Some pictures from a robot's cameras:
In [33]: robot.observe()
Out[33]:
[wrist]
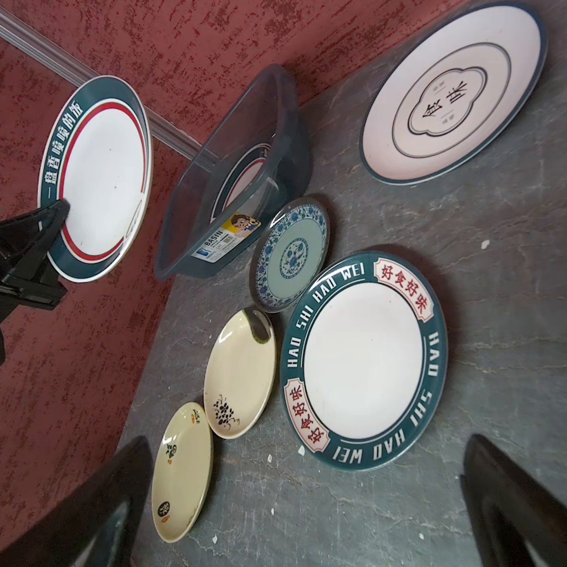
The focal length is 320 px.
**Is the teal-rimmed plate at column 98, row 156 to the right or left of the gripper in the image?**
Left

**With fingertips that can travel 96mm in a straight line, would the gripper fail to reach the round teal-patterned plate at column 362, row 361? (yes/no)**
Yes

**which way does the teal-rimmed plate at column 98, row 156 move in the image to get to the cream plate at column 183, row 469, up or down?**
Down

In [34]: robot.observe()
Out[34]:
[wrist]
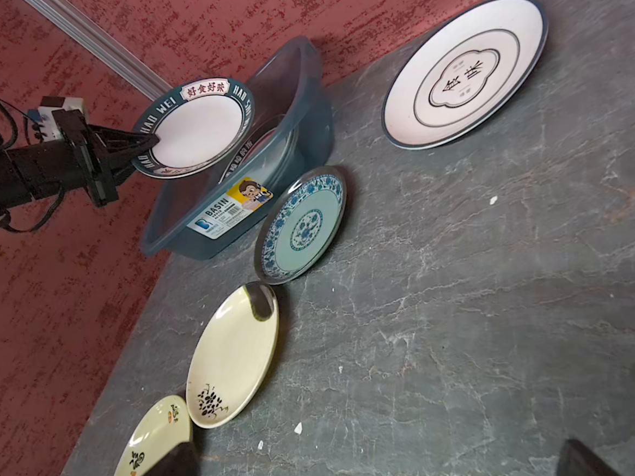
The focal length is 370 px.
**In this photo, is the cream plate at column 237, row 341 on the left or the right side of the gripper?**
Left

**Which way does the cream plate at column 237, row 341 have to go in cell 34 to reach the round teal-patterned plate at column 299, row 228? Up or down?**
Up

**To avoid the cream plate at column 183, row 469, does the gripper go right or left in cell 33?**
Right

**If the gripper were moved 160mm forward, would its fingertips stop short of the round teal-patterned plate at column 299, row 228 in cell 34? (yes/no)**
Yes

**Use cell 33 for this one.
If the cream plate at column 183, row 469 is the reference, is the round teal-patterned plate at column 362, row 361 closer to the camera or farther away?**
Closer

